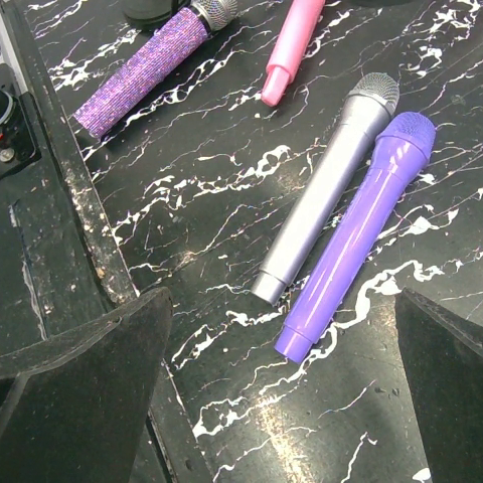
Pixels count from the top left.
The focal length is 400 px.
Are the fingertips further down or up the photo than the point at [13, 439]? up
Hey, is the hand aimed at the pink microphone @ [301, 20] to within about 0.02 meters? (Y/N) N
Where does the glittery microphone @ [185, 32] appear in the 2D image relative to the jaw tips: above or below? above
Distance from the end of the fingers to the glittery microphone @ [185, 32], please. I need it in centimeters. ~42.1 centimeters
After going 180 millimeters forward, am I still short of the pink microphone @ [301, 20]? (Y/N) Y
